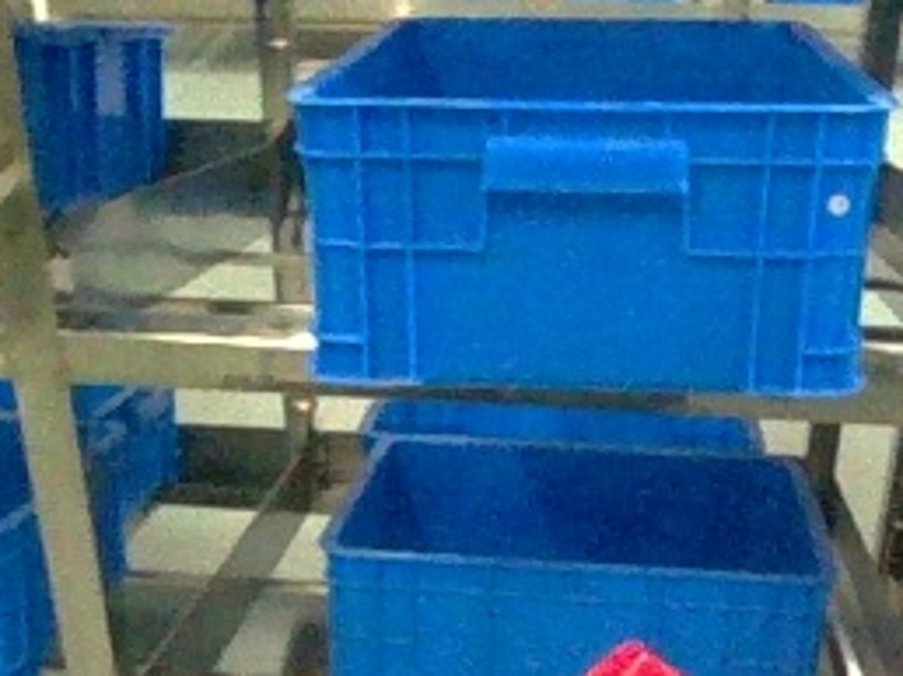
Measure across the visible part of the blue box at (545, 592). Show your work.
True size ≈ 40.5 cm
Edges: (331, 580), (824, 608)
Apparent size = √((824 - 331)² + (608 - 580)²) = 494 px
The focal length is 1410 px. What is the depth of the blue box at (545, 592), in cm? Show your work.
Depth = focal length · true size / apparent size = 1410 · 40.5 / 494 = 115.6 cm
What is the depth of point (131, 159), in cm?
146.5
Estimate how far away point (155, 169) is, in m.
1.56
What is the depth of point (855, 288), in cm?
77.9
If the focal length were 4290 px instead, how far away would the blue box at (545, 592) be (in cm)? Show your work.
Depth = focal length · true size / apparent size = 4290 · 40.5 / 494 = 351.7 cm
